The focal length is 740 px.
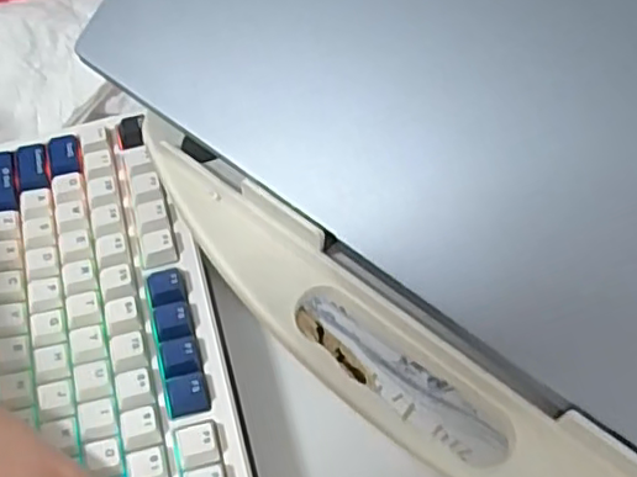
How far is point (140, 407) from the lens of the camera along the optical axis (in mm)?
333

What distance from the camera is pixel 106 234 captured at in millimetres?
377

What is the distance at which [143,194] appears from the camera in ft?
1.28

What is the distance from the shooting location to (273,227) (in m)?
0.25

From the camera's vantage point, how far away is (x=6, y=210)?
386mm

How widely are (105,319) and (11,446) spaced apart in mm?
79

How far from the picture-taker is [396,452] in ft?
1.24

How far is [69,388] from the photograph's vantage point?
340mm

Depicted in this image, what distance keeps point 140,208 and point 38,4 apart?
216 mm

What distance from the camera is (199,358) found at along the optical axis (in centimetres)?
34.7

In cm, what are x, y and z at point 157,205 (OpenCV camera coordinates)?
(-8.7, -1.8, 38.5)

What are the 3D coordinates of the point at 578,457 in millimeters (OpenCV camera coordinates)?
(73, 63, 224)

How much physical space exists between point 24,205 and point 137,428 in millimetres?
145

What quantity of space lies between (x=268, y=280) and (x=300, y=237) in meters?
0.02

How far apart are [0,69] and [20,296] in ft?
0.61

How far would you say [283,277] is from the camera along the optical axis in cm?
24.9

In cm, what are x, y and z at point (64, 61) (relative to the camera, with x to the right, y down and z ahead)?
(-17.3, -12.1, 47.8)
